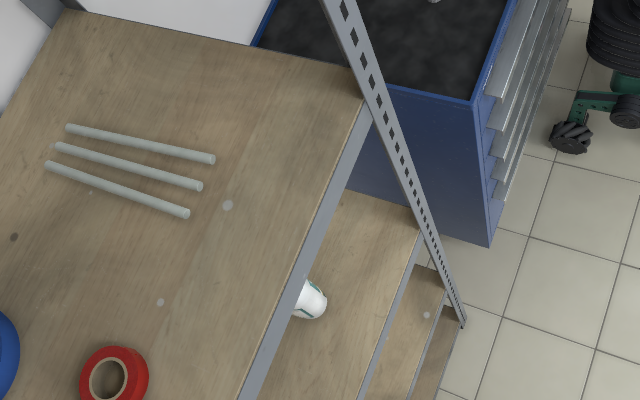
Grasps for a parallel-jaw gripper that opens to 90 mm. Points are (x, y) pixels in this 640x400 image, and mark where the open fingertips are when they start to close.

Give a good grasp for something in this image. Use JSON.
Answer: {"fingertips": [[109, 200], [119, 177]]}

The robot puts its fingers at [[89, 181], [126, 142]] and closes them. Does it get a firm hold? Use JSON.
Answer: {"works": false, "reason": "blocked"}

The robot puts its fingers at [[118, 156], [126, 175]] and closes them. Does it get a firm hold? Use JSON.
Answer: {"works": false, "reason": "finger_hits_object"}

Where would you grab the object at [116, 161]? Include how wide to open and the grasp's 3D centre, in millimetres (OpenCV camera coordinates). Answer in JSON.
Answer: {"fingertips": [[116, 177], [128, 154]], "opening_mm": 28, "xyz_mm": [-217, -38, 672]}

